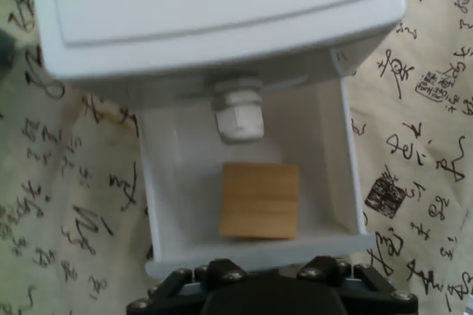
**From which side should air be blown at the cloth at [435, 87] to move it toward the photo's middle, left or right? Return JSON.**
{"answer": "right"}

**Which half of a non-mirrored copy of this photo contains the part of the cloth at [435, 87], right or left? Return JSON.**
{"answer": "right"}

